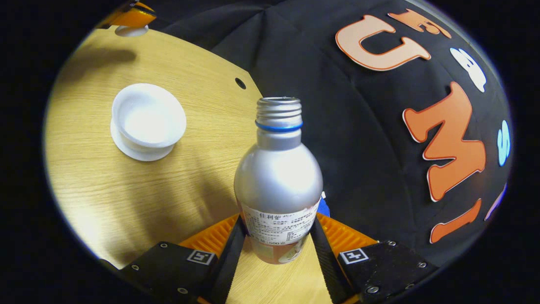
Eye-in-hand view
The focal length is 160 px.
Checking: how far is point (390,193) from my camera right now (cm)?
38.2
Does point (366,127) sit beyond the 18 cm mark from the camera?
Yes
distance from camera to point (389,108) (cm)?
34.4
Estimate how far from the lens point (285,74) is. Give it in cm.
53.0
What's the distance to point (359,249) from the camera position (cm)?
6.6
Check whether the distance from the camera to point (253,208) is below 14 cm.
Yes
